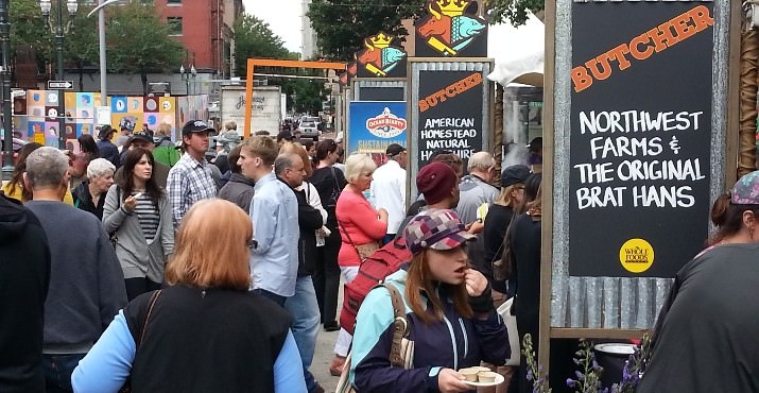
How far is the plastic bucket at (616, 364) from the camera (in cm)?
545.3
